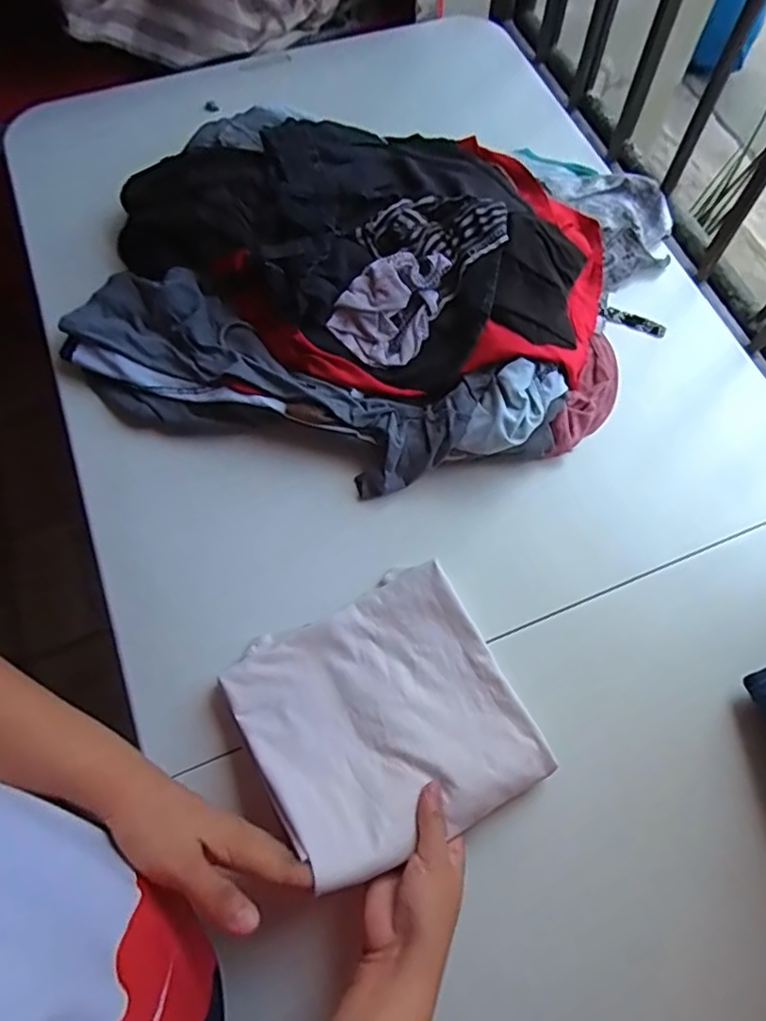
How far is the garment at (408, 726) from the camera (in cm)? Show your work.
Edge pixels: (269, 792), (502, 671)
True size ≈ 22.4 cm
Apparent size = √((502 − 269)² + (792 − 671)²) = 263 px
Focal length ≈ 590 px
Depth = focal length × true size / apparent size = 590 × 22.4 / 263 = 50.3 cm
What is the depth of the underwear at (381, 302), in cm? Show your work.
Edge pixels: (436, 251), (366, 365)
True size ≈ 14.0 cm
Apparent size = √((436 − 366)² + (365 − 251)²) = 134 px
Depth = focal length × true size / apparent size = 590 × 14.0 / 134 = 61.6 cm
